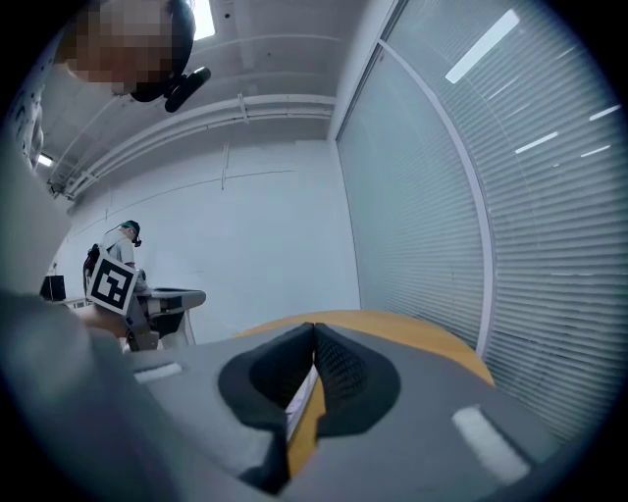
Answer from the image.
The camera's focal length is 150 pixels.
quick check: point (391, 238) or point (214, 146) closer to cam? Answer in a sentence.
Point (391, 238) is in front.

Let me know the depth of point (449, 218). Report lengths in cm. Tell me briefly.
Roughly 47 centimetres.

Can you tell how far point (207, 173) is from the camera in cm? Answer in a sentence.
I'd estimate 156 centimetres.

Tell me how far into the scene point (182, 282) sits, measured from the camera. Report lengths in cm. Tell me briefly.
Roughly 141 centimetres from the viewpoint.

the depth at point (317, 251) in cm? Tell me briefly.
About 166 centimetres from the camera.

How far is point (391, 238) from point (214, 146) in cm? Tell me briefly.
Somewhere around 248 centimetres.

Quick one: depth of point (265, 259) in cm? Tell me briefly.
158 centimetres.

